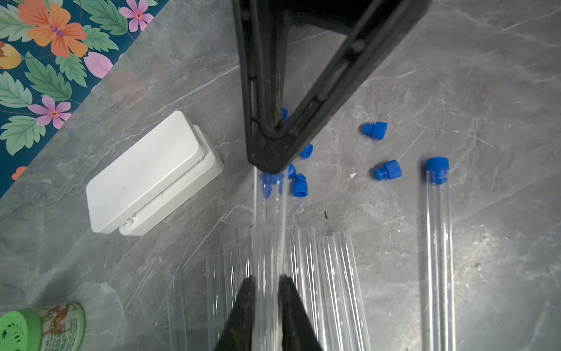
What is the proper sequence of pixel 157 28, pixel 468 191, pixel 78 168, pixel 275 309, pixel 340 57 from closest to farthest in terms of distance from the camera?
pixel 340 57 → pixel 275 309 → pixel 468 191 → pixel 78 168 → pixel 157 28

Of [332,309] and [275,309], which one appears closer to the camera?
[275,309]

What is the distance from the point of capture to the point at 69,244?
27.6cm

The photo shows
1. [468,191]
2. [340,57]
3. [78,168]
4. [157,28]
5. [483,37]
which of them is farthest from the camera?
[157,28]

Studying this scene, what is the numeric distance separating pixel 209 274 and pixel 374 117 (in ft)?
0.77

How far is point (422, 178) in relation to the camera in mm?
178

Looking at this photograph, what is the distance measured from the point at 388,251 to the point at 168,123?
0.24m

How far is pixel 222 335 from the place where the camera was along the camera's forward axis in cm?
6.5

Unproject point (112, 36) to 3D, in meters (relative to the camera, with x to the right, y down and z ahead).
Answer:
(-0.307, -0.253, 0.376)

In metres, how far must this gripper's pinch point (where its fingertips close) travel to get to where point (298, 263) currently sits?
0.10

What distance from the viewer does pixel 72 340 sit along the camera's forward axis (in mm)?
224

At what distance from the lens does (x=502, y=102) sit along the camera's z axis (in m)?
0.18

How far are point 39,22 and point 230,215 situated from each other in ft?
1.46

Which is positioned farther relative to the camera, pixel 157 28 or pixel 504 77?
pixel 157 28

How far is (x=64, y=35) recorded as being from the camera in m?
0.34

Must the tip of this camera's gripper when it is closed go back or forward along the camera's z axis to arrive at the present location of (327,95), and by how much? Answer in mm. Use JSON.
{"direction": "back", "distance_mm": 21}

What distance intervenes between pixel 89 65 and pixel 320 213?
0.50 metres

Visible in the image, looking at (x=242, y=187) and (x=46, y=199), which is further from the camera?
(x=46, y=199)

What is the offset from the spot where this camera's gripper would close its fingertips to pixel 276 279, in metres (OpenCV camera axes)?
(0.004, 0.038, 0.084)

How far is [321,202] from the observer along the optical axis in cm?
19.7

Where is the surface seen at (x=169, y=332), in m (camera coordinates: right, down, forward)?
(-0.107, 0.152, 0.204)

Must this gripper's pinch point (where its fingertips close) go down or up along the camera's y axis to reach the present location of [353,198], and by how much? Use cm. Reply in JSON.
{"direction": "up", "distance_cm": 3.1}

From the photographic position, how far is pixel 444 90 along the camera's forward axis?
194 mm

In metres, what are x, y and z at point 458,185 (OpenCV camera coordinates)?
(0.161, 0.008, 0.169)

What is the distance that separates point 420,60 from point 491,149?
0.11 meters

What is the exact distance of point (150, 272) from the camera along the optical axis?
229 millimetres

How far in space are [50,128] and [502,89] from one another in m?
0.67
